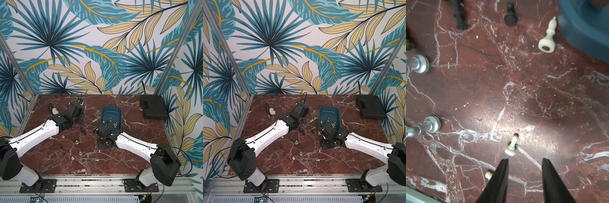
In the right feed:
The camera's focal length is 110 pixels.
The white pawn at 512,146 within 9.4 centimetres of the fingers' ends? Yes.
